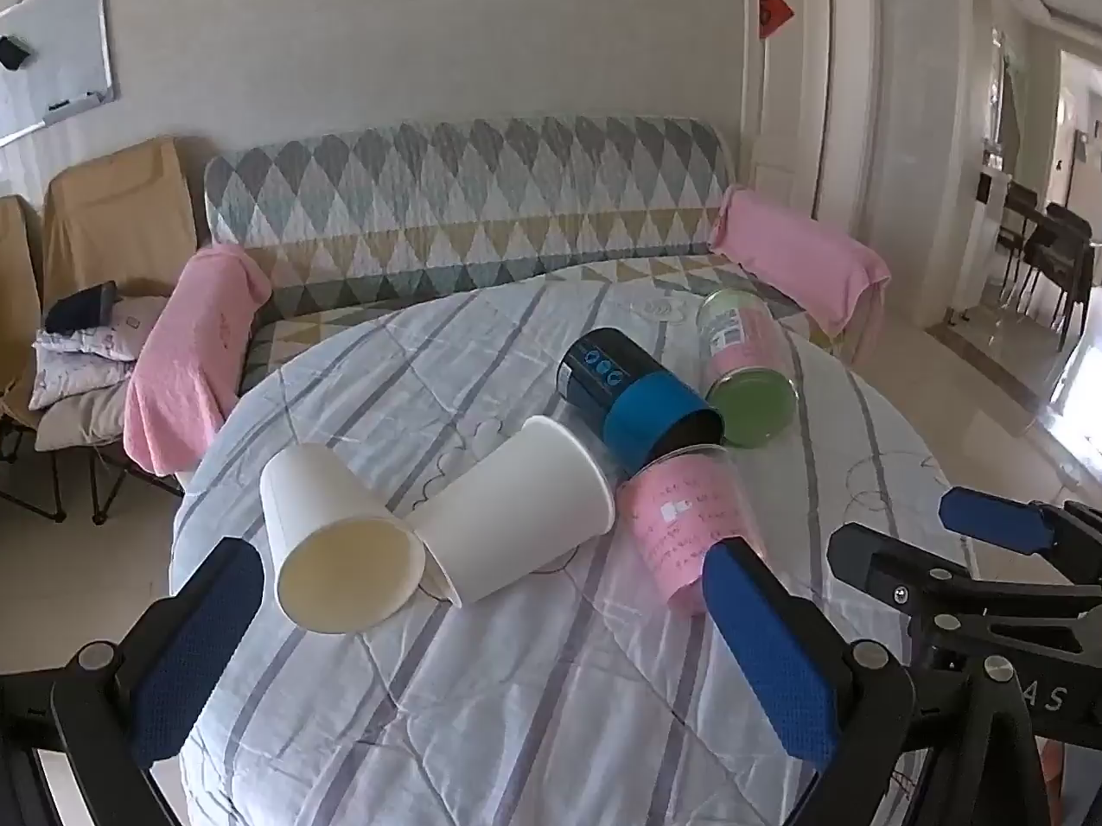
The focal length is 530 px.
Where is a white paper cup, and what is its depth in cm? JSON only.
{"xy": [536, 496], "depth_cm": 24.0}
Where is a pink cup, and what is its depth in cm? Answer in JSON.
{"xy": [685, 504], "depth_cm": 23.3}
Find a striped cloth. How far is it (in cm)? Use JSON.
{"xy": [556, 761], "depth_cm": 17.9}
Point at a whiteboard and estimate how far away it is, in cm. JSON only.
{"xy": [70, 79], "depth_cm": 98.2}
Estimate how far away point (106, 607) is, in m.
0.98
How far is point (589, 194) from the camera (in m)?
1.42
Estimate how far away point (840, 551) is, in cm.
13.3
